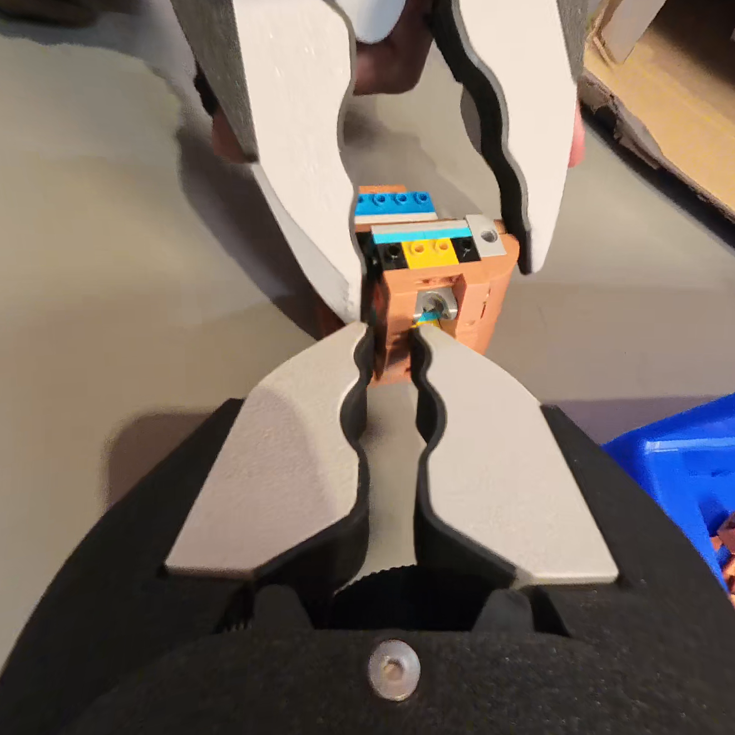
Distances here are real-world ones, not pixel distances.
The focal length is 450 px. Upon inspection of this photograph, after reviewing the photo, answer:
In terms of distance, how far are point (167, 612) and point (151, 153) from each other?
192mm

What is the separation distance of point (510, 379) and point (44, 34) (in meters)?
0.26

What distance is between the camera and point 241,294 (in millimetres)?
178

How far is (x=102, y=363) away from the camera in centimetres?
15.9

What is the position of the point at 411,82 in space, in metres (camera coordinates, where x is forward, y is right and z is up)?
(0.163, 0.017, 0.106)

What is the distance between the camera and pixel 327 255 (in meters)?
0.13

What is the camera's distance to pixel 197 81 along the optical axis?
144 mm

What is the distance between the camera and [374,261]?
0.440 ft

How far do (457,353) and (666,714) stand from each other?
7.7cm

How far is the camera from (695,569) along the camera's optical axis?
6.3 centimetres

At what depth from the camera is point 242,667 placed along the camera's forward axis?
5.1cm

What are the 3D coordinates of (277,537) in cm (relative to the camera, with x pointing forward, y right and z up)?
(6.9, -1.3, -2.5)

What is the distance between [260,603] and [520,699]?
0.109 feet

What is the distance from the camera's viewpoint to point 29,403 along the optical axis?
0.494ft

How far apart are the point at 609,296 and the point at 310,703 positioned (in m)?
0.22

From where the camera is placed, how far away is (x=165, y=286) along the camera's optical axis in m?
0.17

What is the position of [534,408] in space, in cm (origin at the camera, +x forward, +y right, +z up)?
(9.3, 3.6, -0.8)
